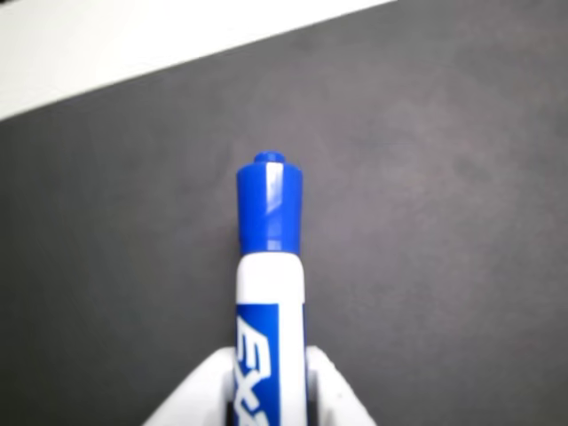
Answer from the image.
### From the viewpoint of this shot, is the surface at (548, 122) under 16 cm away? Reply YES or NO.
YES

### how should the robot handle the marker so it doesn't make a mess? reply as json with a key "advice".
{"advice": "hold it by the barrel with a gentle, steady grip and keep the cap on until it's needed"}

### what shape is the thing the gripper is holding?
a long, thin cylinder

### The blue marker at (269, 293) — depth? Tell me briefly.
In camera coordinates, the blue marker at (269, 293) has a depth of 7.0 cm.

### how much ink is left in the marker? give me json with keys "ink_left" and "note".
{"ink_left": null, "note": "can't tell from a photo, since the ink is hidden inside the barrel"}

